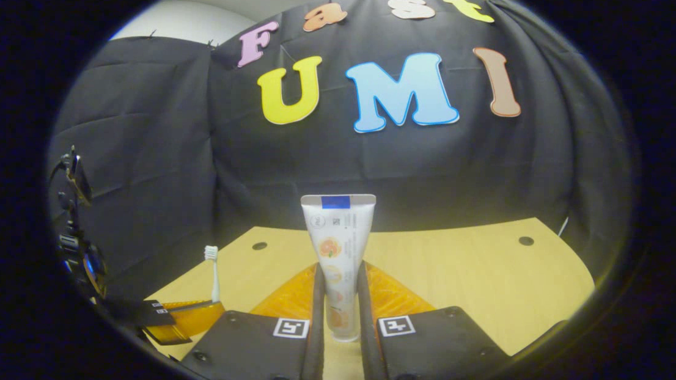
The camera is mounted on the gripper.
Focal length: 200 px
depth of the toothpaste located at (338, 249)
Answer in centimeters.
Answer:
About 12.2 cm
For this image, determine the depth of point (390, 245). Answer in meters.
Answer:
About 0.516 m
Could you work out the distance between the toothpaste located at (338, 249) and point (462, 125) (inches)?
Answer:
About 23.6 in
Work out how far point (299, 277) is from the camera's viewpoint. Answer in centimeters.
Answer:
About 12.1 cm
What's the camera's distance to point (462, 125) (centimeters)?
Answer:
About 49.1 cm
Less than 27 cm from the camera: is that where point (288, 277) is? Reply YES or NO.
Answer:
NO
